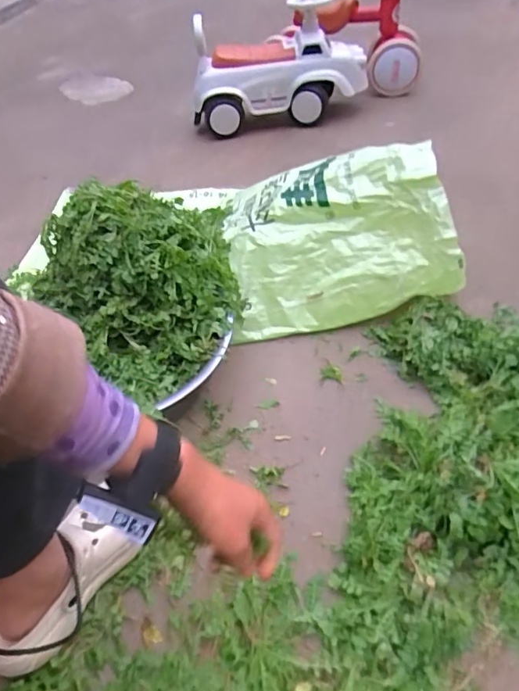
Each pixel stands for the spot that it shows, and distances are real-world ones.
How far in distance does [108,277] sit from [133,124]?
4.355 ft

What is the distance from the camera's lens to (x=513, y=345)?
76.8 centimetres

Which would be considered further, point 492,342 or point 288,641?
point 492,342

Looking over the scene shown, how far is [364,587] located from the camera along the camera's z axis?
1.988 feet

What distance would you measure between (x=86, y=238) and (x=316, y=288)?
40.9cm

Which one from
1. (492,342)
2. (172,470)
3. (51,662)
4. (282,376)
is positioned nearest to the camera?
(172,470)

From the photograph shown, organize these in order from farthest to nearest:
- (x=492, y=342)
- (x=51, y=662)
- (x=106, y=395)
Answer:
(x=492, y=342) > (x=51, y=662) > (x=106, y=395)

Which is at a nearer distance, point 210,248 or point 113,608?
point 113,608

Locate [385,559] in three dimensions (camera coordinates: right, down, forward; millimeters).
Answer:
(141, 240, 600)

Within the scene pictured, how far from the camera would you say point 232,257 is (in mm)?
926

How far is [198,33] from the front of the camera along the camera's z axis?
57.51 inches

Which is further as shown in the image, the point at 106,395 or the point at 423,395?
the point at 423,395

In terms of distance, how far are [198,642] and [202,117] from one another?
1.44m

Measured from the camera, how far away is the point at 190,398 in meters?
0.85

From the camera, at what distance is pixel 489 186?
1.40 m

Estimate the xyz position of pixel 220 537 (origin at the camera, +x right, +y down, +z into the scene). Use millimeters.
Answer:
(-34, 160, 436)

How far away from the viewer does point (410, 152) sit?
0.87 meters

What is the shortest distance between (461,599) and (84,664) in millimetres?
433

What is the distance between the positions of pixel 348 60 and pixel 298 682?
166.7 cm

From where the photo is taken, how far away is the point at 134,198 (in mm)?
744

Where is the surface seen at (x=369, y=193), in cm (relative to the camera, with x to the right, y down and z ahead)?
(18.3, -25.8, 87.2)

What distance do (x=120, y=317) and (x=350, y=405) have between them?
1.261 feet

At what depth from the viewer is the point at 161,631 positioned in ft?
1.97
